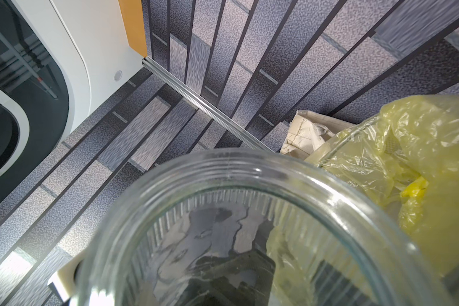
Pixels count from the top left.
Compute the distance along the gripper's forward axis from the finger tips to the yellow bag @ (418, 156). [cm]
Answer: That'd be 13.6 centimeters.
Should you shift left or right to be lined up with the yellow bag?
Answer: The answer is right.
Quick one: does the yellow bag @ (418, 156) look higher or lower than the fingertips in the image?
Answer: The yellow bag @ (418, 156) is higher in the image.
